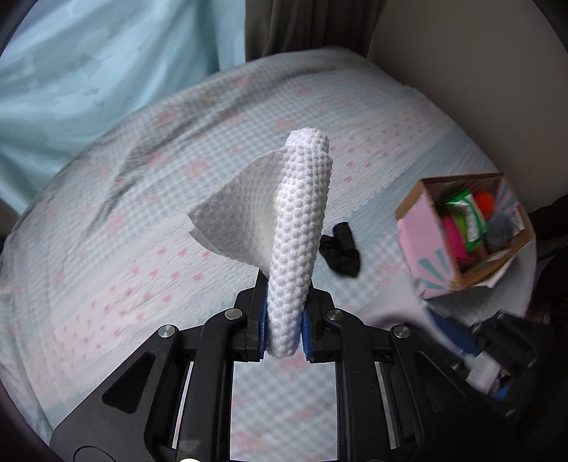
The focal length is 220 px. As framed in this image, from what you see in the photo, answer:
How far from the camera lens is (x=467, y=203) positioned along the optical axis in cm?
27.4

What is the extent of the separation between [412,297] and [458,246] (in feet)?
0.896

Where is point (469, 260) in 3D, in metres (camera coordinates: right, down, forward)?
(0.320, 0.072, 0.275)

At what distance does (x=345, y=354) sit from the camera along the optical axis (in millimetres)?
58

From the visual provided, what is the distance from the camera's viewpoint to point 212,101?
43.3cm

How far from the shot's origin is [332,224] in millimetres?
348

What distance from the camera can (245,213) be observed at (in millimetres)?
90

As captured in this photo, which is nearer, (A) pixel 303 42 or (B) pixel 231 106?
(B) pixel 231 106

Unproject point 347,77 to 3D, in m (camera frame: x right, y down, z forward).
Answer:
(0.191, -0.435, 0.553)

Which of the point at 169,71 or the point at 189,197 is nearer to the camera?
the point at 189,197

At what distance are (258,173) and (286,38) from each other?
2.507 feet

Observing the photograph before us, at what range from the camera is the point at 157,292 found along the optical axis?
0.917 feet

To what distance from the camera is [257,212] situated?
0.091 m

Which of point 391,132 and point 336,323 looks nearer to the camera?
point 336,323

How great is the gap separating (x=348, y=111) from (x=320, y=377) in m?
0.547

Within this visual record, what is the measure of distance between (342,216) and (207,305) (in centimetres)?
25.1

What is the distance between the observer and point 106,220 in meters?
0.324
